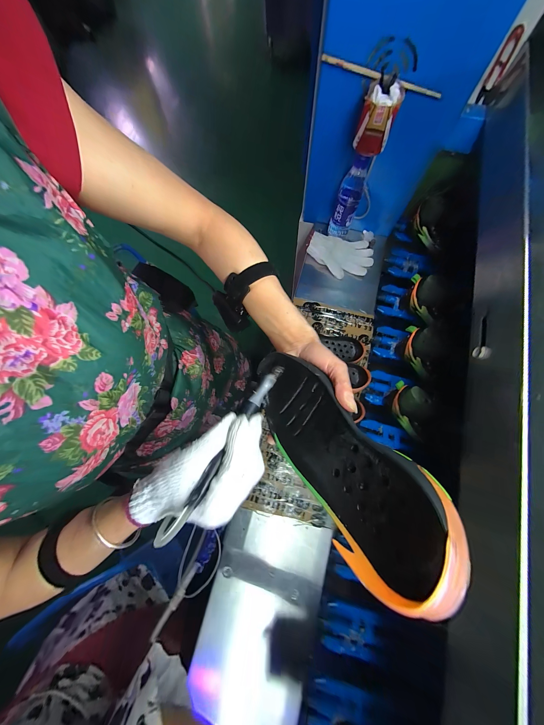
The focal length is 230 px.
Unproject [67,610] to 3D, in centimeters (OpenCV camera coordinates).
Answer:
(-62.9, 76.2, 71.5)

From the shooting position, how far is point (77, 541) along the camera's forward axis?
274 millimetres

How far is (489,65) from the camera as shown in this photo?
396mm

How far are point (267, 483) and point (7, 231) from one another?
1.916 ft

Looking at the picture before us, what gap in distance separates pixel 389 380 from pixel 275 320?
1.552ft

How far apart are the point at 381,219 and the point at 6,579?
0.99 metres

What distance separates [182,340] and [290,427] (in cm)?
23.1

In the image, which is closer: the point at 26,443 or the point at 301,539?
the point at 26,443

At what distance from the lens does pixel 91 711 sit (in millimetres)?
444

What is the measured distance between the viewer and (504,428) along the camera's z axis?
0.48 meters

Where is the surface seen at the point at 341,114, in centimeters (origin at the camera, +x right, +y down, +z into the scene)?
(14.9, -53.3, 50.0)

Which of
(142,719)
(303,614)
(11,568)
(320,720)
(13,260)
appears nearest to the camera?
(13,260)

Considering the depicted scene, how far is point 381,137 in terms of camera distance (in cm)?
44.6

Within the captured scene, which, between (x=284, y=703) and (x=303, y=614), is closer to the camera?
(x=284, y=703)

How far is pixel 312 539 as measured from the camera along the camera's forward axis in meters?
0.54

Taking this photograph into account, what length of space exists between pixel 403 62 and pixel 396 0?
0.08 meters

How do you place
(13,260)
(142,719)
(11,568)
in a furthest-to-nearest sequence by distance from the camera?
(142,719) > (11,568) > (13,260)

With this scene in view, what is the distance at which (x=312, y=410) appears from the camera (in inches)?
10.55

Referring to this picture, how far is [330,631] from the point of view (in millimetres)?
521

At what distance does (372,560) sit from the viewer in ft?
0.55

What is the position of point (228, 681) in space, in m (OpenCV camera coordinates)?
(-0.082, 0.595, 0.433)

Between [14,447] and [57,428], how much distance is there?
24mm

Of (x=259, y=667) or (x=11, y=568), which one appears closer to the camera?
(x=11, y=568)
